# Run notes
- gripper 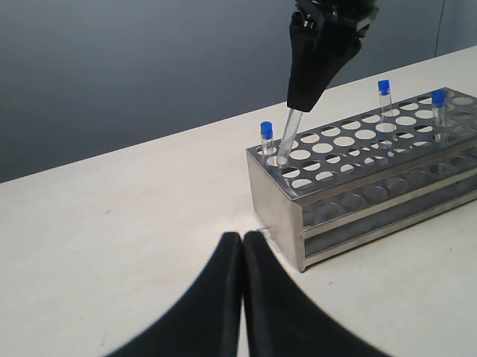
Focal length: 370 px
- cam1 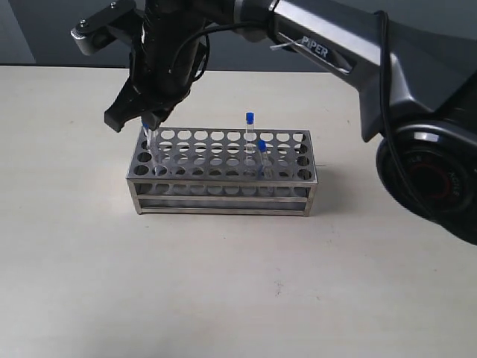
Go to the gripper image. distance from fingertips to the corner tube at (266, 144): 272mm
